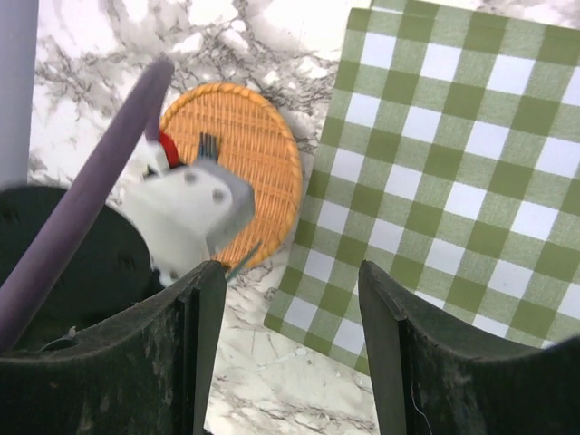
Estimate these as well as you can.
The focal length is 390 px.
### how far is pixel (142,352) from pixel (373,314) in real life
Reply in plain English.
Going straight from pixel (373,314) to pixel (142,352) covers 6.4 centimetres.

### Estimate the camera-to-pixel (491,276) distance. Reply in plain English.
Pixel (491,276) appears at a camera distance of 29.9 centimetres.

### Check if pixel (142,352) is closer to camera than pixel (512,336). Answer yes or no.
Yes.

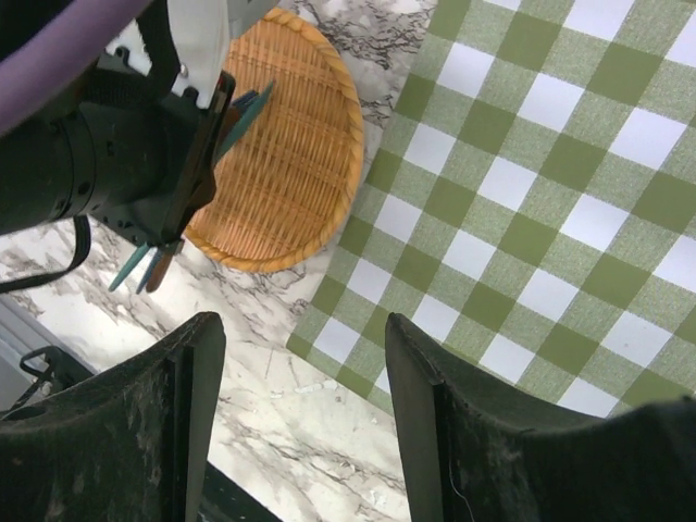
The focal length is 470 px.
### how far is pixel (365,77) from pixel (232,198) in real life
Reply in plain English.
Going straight from pixel (232,198) to pixel (365,77) covers 13.0 centimetres.

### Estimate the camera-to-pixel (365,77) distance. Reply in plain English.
Pixel (365,77) appears at a camera distance of 30.1 centimetres.

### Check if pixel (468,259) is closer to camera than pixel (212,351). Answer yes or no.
No.

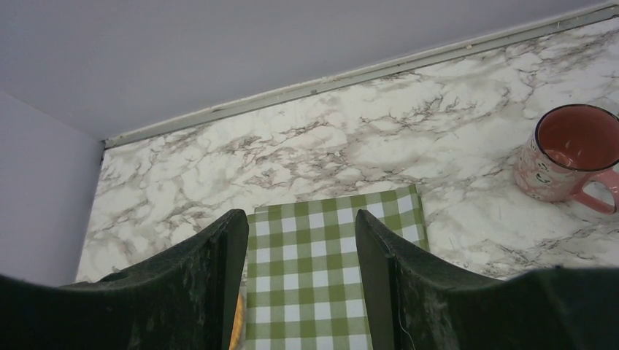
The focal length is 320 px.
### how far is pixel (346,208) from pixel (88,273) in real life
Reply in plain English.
Going straight from pixel (88,273) to pixel (346,208) covers 56.5 centimetres.

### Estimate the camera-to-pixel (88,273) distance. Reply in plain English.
Pixel (88,273) appears at a camera distance of 66.1 centimetres.

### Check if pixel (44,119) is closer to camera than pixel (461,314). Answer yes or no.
No.

